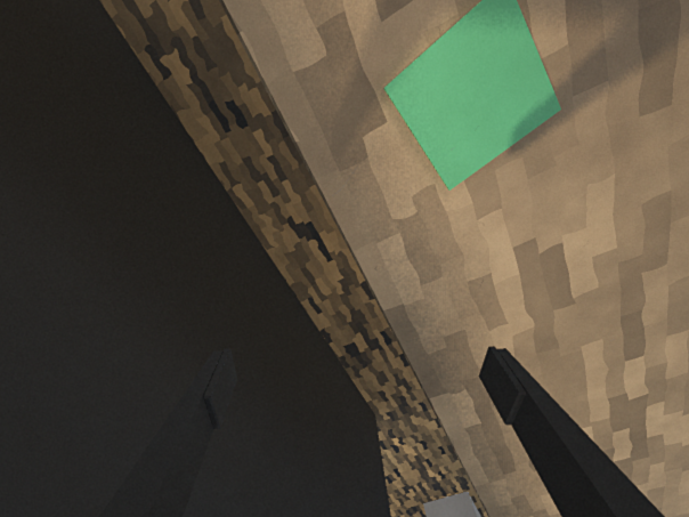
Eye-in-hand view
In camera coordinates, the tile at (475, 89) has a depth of 16.6 centimeters.
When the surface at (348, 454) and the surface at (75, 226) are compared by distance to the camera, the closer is the surface at (75, 226).
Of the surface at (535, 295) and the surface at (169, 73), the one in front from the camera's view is the surface at (535, 295).
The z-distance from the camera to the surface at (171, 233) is 54.2 centimeters.
